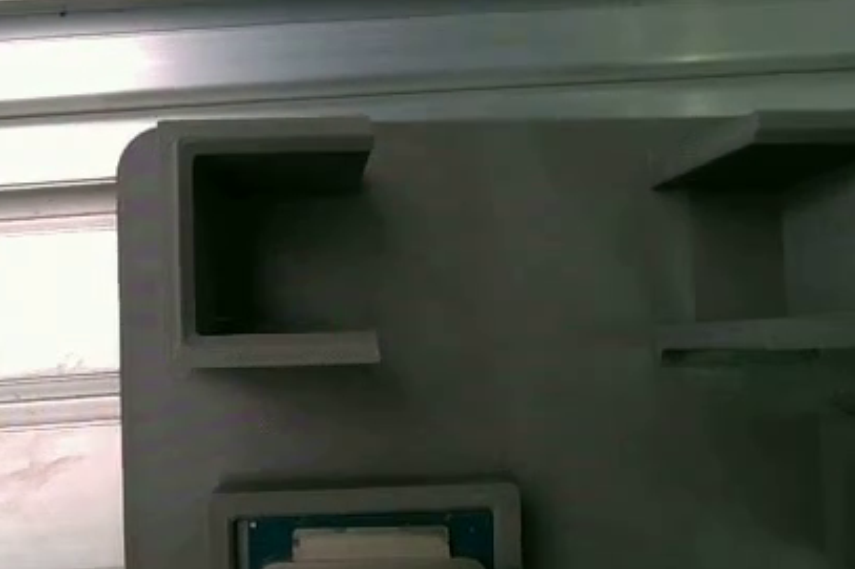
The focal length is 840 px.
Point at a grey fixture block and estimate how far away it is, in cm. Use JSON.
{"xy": [822, 215], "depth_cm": 15.6}
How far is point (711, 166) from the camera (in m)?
0.149
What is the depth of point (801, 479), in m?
0.169
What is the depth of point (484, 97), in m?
0.176
